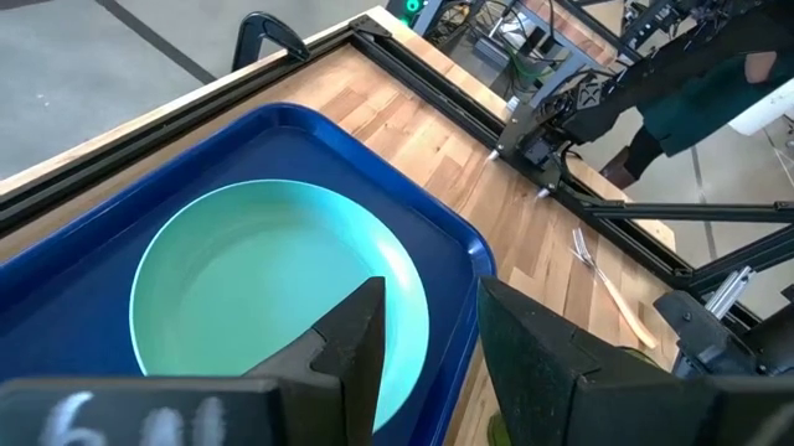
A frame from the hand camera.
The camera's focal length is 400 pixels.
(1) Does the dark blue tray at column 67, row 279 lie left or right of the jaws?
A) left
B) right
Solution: A)
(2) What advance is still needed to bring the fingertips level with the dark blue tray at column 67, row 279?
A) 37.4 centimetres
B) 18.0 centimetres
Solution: B)
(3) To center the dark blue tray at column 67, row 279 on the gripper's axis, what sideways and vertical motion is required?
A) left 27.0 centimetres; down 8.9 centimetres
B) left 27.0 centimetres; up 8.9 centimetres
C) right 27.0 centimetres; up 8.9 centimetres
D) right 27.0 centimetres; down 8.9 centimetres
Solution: A)
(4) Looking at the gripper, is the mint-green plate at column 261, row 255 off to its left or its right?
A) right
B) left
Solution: B)
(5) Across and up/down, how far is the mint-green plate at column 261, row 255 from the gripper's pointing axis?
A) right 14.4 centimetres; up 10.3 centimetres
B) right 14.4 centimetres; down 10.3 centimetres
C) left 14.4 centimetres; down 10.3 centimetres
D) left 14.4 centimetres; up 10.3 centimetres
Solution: C)
